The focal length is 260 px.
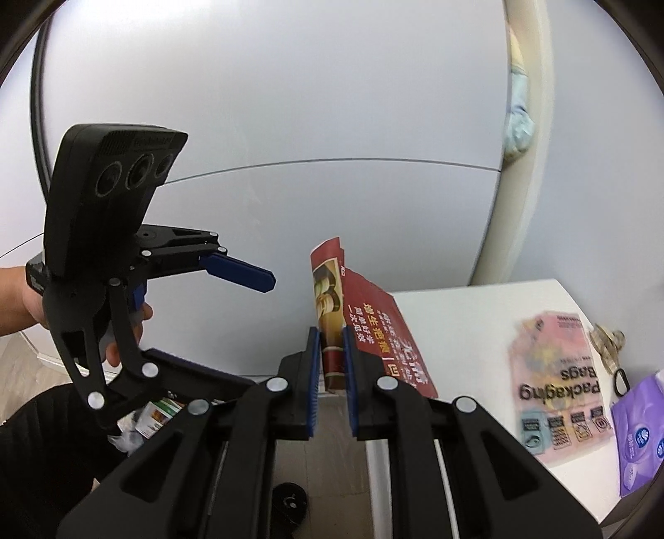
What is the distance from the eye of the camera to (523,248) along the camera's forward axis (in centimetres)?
40.2

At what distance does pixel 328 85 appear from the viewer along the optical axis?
276 millimetres

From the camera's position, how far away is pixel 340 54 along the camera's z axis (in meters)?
0.248

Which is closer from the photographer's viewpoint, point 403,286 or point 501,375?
point 501,375

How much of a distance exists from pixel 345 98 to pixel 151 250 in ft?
0.996

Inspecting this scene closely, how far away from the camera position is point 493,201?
1.301 ft

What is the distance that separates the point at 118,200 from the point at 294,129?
0.275 m

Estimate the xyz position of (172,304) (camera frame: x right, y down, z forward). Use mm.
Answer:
(-348, 71, 488)

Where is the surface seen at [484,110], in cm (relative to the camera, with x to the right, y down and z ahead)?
(25.4, -26.4, 29.2)

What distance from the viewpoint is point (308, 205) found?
0.383m

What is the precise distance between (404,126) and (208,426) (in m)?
0.394

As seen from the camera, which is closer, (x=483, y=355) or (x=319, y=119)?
(x=483, y=355)

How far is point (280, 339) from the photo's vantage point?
0.572 m

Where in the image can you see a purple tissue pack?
(639,435)

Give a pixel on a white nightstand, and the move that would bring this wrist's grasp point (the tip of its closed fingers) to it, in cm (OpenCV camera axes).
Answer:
(477, 299), offset (19.6, -0.1, 16.5)

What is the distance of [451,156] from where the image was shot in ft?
1.128

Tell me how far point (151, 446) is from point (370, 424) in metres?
0.066

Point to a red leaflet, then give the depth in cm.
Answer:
[365,324], 15.0 cm

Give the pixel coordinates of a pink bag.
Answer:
(556, 382)

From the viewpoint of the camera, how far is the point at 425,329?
0.265 metres

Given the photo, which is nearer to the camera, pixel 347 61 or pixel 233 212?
pixel 347 61
